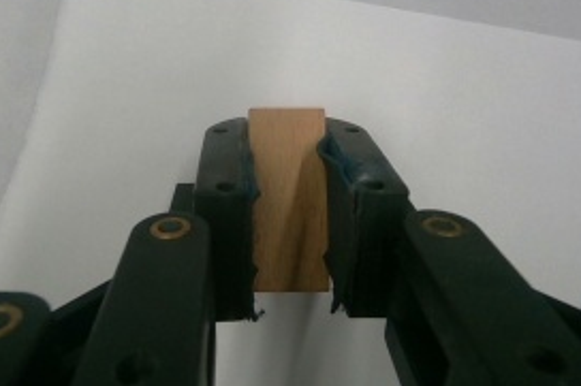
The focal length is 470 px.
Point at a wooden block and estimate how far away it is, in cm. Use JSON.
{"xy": [285, 129], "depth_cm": 9.9}
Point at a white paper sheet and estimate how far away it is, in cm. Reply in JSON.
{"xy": [505, 111], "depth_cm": 11.3}
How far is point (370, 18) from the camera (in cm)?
11.6
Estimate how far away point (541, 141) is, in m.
0.112
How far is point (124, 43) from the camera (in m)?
0.115
